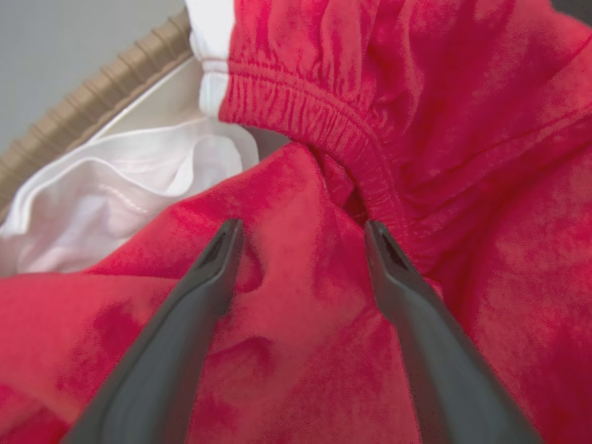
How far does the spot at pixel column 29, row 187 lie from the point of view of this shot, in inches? 3.4 in
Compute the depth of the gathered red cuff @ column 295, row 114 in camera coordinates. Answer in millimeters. 98 mm
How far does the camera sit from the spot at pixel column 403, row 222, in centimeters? 14.3 cm
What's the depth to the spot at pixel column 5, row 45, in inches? 9.5 in
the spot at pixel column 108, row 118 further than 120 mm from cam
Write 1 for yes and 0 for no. 0
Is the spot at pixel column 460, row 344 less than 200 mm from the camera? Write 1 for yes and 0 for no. 1
